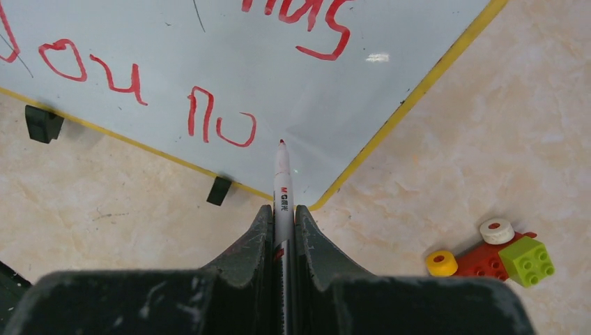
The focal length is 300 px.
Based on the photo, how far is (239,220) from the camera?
0.284 meters

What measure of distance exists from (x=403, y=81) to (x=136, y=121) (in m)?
0.183

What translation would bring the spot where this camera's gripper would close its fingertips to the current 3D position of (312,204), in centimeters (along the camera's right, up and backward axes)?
(1.8, -0.7, -9.8)

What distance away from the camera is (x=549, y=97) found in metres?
0.299

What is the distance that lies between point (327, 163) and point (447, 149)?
15.7 centimetres

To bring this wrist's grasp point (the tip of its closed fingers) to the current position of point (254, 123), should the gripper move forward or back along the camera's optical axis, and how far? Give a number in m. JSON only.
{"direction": "forward", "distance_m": 0.042}

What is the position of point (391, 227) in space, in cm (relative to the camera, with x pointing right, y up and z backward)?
(9.6, -5.8, -30.0)

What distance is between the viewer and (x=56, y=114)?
232 mm

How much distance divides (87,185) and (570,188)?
0.478 meters

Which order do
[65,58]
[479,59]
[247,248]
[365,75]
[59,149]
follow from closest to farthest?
1. [247,248]
2. [365,75]
3. [65,58]
4. [59,149]
5. [479,59]

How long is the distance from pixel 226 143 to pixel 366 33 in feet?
0.399

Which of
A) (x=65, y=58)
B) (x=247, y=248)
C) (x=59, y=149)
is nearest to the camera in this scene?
(x=247, y=248)

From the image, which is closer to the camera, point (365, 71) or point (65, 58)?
point (365, 71)

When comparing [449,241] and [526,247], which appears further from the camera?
[449,241]

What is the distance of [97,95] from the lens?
8.08 inches

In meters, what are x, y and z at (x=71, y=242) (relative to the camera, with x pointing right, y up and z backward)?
(-0.203, -0.066, -0.270)

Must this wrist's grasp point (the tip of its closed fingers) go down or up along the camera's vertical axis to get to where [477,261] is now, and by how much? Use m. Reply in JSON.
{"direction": "down", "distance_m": 0.067}

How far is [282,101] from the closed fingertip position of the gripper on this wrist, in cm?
6.4

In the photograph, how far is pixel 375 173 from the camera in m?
0.291

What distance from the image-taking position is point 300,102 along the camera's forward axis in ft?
0.557

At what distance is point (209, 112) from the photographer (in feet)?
0.634

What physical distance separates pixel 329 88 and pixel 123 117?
154 mm

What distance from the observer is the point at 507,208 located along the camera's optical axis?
310 millimetres

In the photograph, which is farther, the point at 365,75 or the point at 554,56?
the point at 554,56

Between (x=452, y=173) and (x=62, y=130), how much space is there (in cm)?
36.3

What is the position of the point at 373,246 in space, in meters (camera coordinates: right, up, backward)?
(0.078, -0.076, -0.301)

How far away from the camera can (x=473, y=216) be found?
0.307 metres
